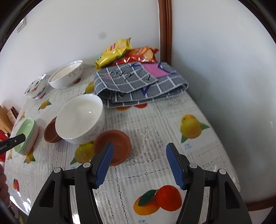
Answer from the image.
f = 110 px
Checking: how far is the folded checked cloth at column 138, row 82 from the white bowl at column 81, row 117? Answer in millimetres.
Approximately 182 mm
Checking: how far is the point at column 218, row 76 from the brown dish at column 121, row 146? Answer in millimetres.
Approximately 364 mm
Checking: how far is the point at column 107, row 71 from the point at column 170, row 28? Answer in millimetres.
Approximately 407 mm
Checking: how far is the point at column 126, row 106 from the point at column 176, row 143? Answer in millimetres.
Approximately 155 mm
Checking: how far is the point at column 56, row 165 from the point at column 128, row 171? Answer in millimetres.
Approximately 176 mm
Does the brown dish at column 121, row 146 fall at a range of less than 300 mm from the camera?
Yes
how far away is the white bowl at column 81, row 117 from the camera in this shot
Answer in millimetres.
Approximately 237 mm
